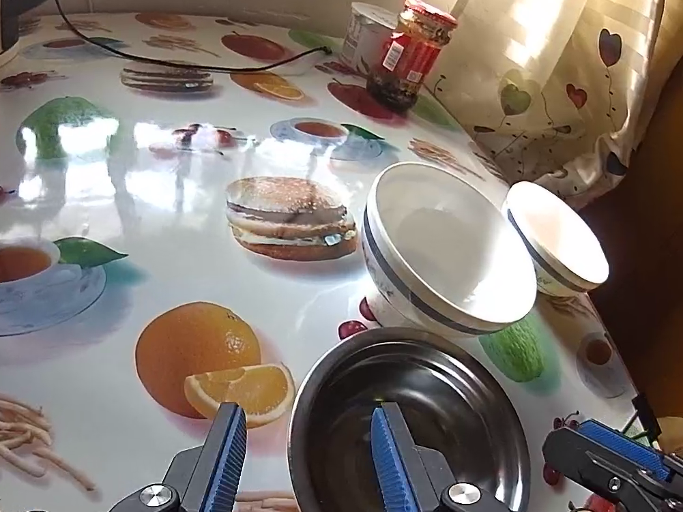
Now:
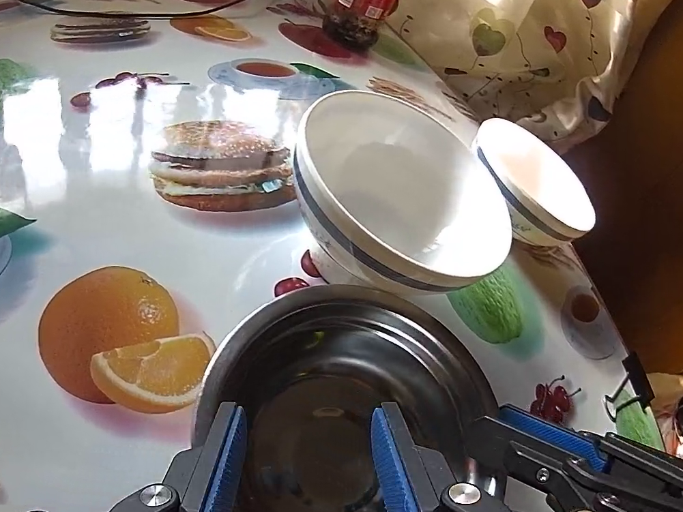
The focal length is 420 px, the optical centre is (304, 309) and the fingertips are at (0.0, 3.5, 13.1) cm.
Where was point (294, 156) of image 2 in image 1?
[362, 215]
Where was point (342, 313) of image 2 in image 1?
[400, 351]
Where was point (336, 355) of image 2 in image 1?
[394, 386]
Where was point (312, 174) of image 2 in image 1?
[380, 232]
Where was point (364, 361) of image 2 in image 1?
[415, 392]
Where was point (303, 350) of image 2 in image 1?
[369, 381]
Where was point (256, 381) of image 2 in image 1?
[332, 405]
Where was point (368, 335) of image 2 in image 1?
[419, 370]
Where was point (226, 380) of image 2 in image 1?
[312, 404]
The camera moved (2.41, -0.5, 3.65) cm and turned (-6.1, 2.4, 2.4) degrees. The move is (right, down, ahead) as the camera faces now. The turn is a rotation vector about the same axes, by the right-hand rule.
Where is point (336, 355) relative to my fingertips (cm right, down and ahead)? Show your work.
Match in image 1: (394, 386)
Lens distortion: small
Without the rotation = (394, 386) rotated by (6.1, -2.4, -2.4) degrees = (377, 337)
Shift in x = 377 − 336 = 41 px
Pixels from centre = 377 − 304 = 73 px
Depth = (focal length × move right − pixels from centre × move ahead) / shift = (420 × 2.41 − 73 × 3.65) / 41 = (1012.2 − 266.45) / 41 = 745.75 / 41 = 18.2 cm
Right of the camera = (x − centre x) × depth / focal length = (336 − 304) × 18.2 / 420 = 1.4 cm
Down from the camera = (y − centre y) × depth / focal length = (355 − 309) × 18.2 / 420 = 2.0 cm
Offset = (right, down, depth) − fingertips = (1.4, 2.0, 18.2) − (0.0, 3.5, 13.1) = (1.4, -1.5, 5.1) cm
Between the fingers? no
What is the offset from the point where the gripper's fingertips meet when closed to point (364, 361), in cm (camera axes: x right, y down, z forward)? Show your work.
Match in image 1: (415, 392)
Lens distortion: too large to triangulate
Estimated depth ≈ 18.1 cm
Right of the camera = (x − centre x) × depth / focal length = (364 − 304) × 18.1 / 420 = 2.6 cm
Down from the camera = (y − centre y) × depth / focal length = (361 − 309) × 18.1 / 420 = 2.2 cm
Offset = (right, down, depth) − fingertips = (2.6, 2.2, 18.1) − (0.0, 3.5, 13.1) = (2.6, -1.3, 5.0) cm
Between the fingers? no
